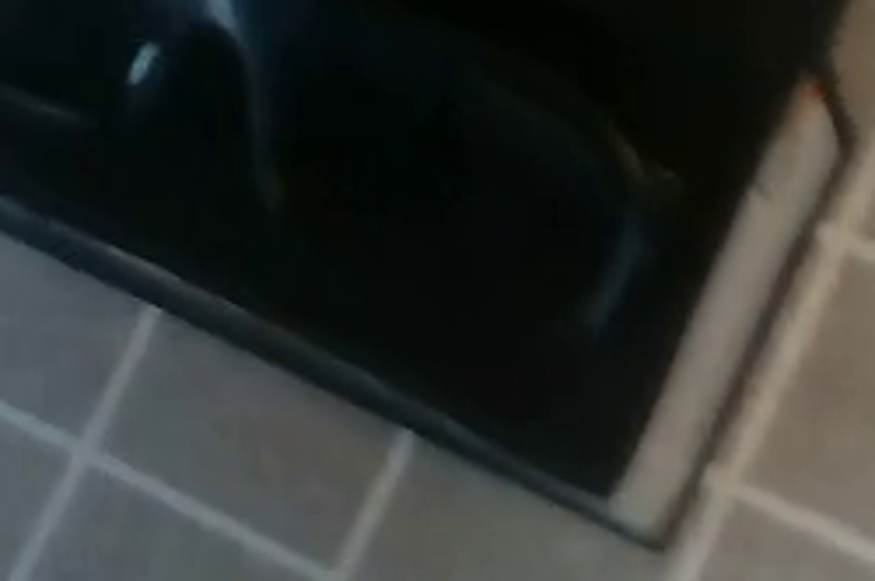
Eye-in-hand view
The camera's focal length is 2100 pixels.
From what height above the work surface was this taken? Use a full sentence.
The lens's height over the work surface is 0.30 m.
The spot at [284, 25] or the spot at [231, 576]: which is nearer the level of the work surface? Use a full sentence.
The one that's lower is the spot at [231, 576].
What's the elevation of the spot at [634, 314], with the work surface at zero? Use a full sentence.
Relative to the work surface, the height of the spot at [634, 314] is 0.04 m.
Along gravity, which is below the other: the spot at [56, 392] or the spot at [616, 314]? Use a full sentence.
The one that's lower is the spot at [56, 392].
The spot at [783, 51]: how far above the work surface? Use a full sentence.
Measured up from the work surface, the spot at [783, 51] is at 0.04 m.
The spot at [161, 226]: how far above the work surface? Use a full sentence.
The spot at [161, 226] is 0.03 m above the work surface.
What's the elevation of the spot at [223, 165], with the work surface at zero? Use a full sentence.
Measured up from the work surface, the spot at [223, 165] is at 0.03 m.
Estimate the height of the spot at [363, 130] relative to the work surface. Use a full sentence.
Relative to the work surface, the height of the spot at [363, 130] is 0.03 m.
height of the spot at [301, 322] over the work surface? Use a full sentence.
Measured up from the work surface, the spot at [301, 322] is at 0.03 m.
